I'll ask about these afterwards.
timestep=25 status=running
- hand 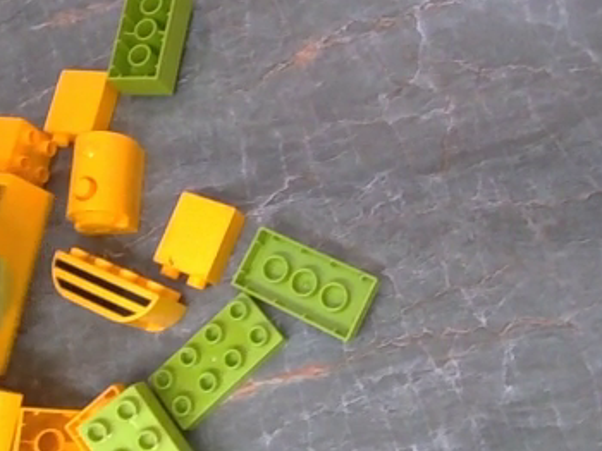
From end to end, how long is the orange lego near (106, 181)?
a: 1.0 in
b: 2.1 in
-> b
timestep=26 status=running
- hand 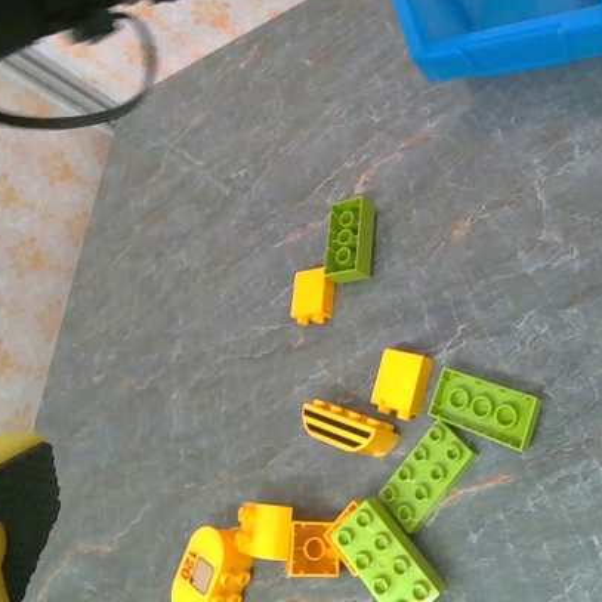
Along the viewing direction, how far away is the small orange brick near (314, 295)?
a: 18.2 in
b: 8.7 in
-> a
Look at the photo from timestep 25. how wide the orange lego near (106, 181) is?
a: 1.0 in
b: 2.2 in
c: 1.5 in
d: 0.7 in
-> c
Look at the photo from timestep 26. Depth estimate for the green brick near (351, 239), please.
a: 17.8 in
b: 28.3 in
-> a
